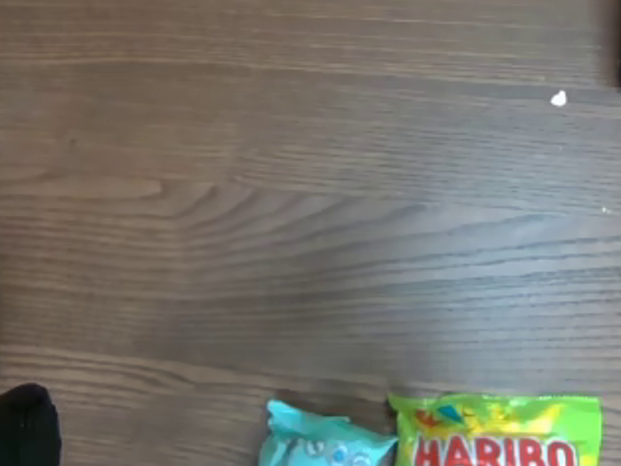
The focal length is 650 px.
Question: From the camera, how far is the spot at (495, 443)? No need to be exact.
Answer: about 0.40 metres

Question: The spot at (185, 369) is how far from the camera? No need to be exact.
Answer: about 0.46 metres

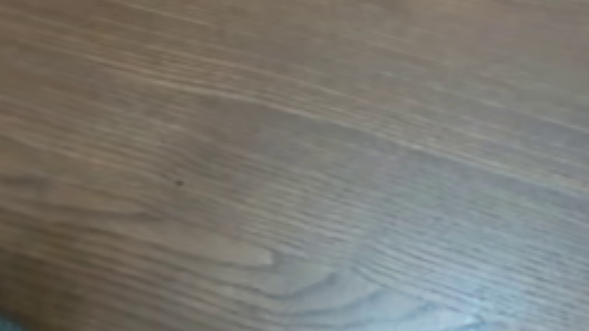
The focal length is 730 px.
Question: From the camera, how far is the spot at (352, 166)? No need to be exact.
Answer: about 0.46 metres

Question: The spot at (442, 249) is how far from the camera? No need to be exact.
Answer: about 0.45 metres

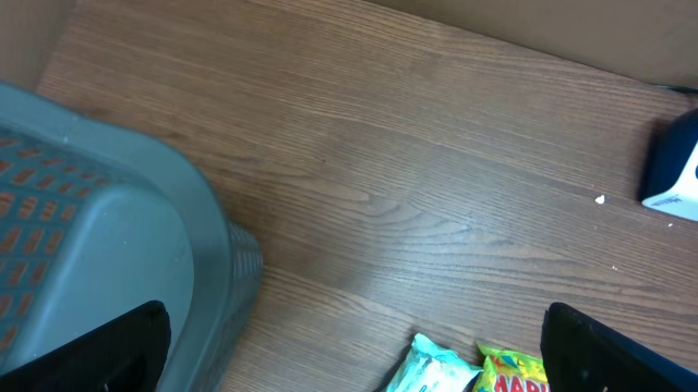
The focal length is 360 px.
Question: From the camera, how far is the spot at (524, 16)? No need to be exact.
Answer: about 0.43 metres

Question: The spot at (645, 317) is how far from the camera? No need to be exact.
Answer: about 0.42 metres

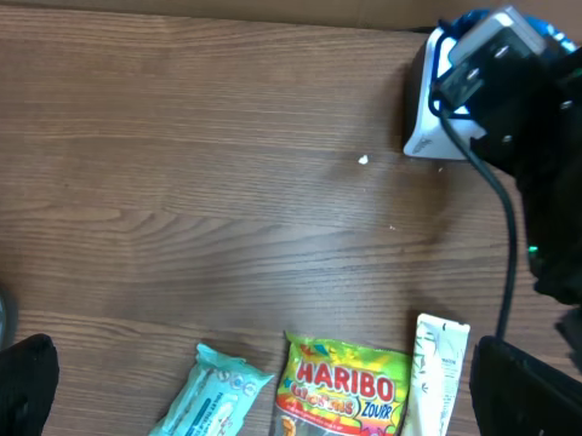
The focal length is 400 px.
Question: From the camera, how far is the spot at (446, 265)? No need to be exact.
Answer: about 0.46 metres

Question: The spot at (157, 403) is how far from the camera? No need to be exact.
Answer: about 0.41 metres

